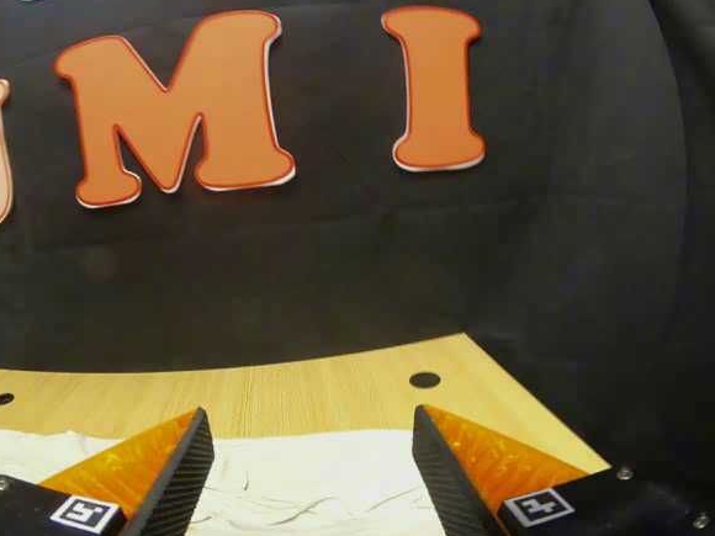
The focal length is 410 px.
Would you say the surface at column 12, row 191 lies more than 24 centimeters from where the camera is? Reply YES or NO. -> YES
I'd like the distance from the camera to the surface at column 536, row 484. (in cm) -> 8.9 centimeters
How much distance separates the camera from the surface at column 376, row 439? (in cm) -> 49.9 centimeters
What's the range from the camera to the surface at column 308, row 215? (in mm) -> 633 millimeters
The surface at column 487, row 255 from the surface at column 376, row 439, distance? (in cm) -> 45.0 centimeters
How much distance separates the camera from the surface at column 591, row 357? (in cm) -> 74.6 centimeters
